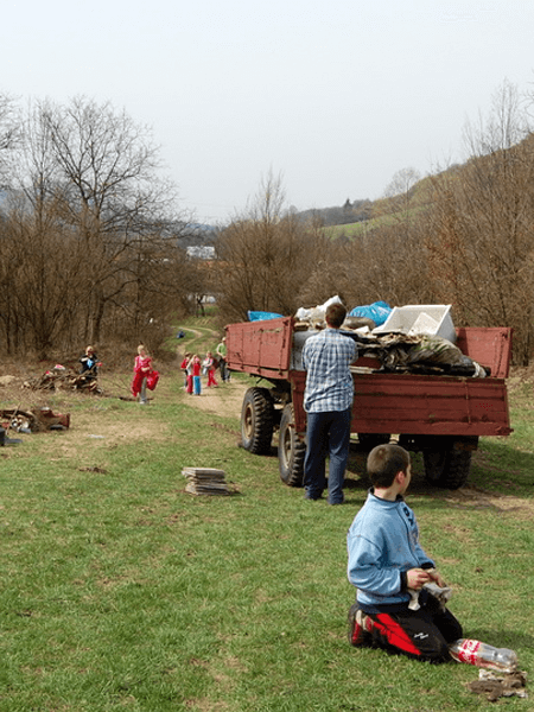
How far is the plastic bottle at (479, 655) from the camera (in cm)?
412.1
